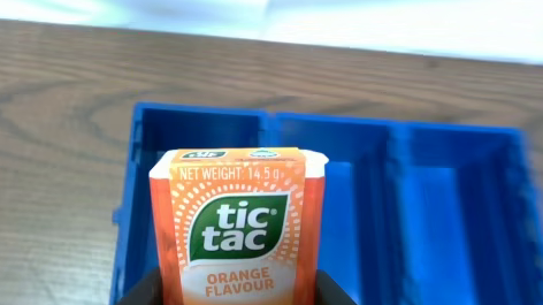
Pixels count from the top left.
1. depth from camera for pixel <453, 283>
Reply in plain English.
The depth at pixel <453, 283> is 34.0 centimeters.
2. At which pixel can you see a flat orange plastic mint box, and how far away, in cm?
<239, 236>, 7.1 centimeters
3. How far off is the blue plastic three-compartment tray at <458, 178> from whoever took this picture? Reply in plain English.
The camera sees the blue plastic three-compartment tray at <458, 178> at a depth of 37.0 centimeters.
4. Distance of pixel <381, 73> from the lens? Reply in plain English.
In camera coordinates, pixel <381, 73> has a depth of 41.5 centimeters.
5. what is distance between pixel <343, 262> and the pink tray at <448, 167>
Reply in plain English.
I can't answer that: there isn't a pink tray in the photo.
